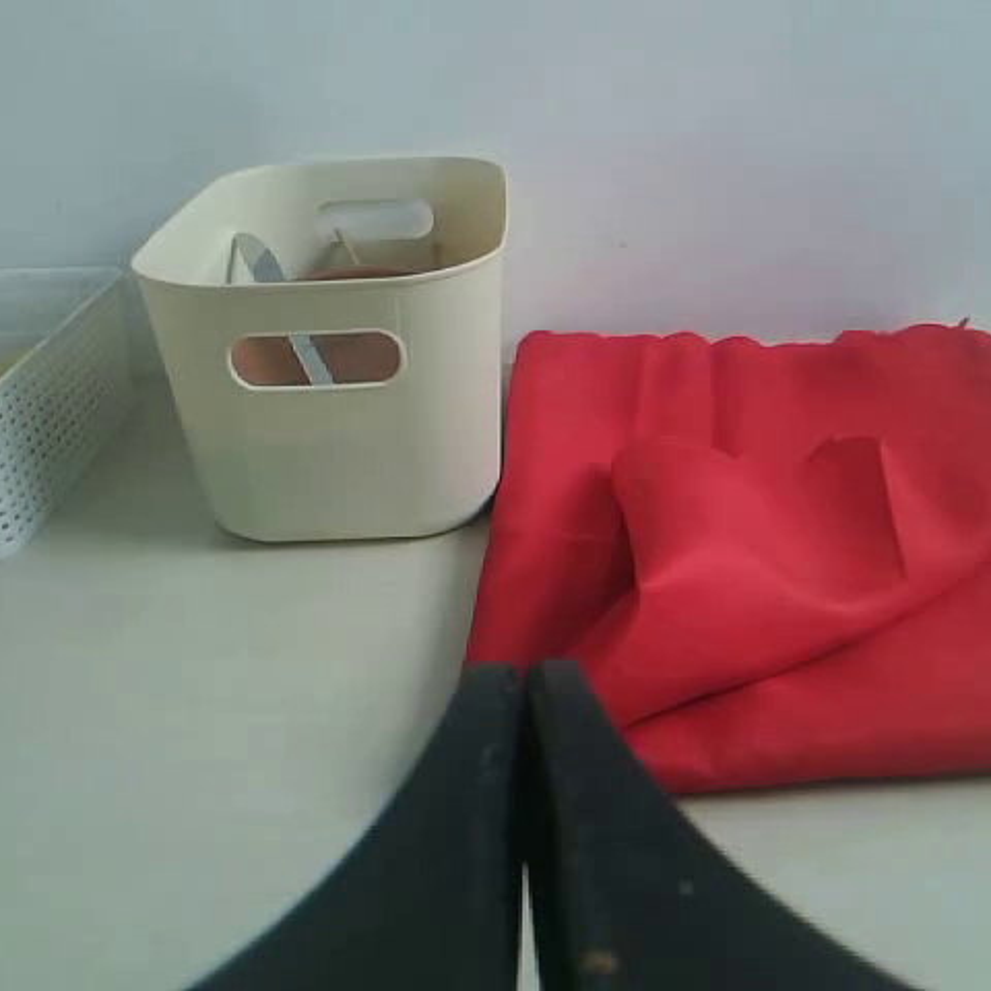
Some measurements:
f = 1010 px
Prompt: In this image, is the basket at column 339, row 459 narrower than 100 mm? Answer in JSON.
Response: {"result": false}

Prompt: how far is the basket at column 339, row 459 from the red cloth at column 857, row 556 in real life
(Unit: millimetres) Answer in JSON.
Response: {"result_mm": 240}

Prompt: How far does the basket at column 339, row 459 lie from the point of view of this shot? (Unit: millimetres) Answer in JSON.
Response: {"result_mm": 489}

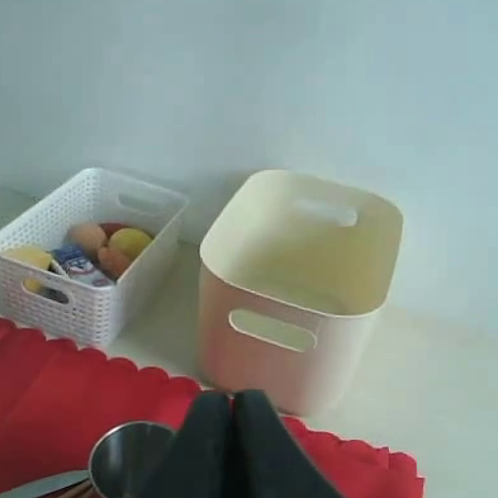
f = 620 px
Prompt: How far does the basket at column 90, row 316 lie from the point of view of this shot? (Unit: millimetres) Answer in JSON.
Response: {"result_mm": 628}

